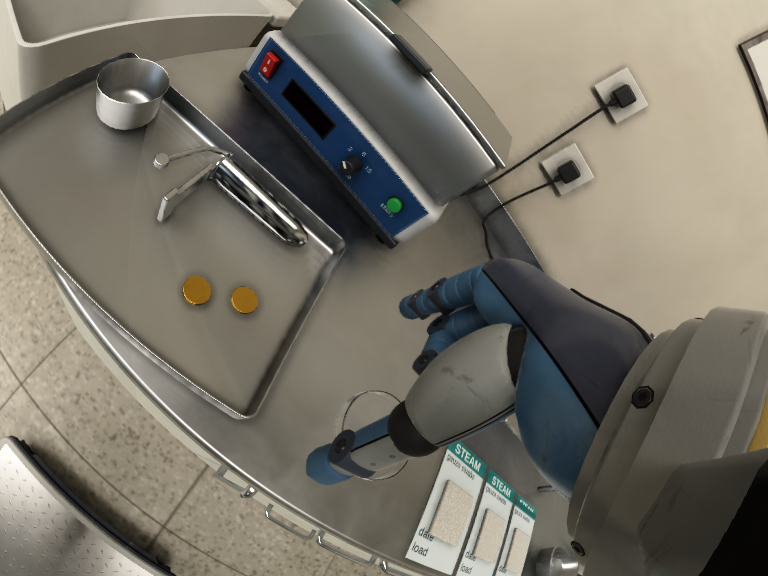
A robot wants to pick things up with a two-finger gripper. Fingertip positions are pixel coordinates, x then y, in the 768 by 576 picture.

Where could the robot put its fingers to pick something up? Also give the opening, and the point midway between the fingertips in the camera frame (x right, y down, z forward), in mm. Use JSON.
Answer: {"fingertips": [[85, 121], [164, 124]], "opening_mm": 80, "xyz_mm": [-234, -150, 202]}

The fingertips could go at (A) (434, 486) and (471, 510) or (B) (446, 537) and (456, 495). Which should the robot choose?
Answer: A

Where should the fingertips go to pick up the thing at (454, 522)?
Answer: [[443, 550], [458, 482]]

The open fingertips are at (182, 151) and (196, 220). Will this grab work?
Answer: Yes

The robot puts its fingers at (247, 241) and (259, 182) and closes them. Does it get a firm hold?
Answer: Yes

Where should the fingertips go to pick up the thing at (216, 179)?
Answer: [[155, 223], [208, 159]]

